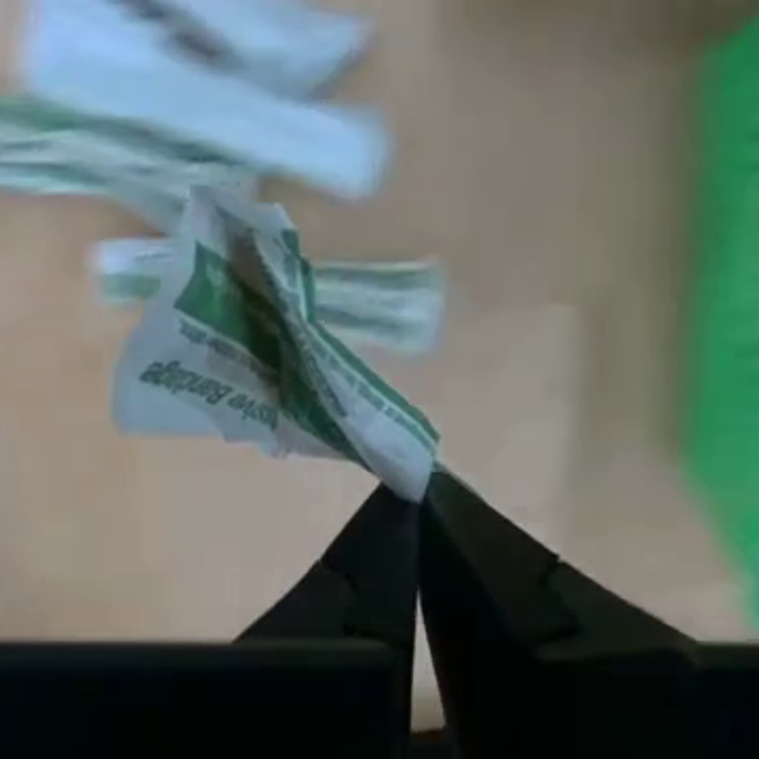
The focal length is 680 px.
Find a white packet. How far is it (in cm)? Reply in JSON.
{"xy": [104, 62], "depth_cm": 15.5}
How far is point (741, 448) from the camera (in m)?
0.178
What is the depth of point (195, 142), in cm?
16.4
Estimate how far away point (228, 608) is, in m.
0.224
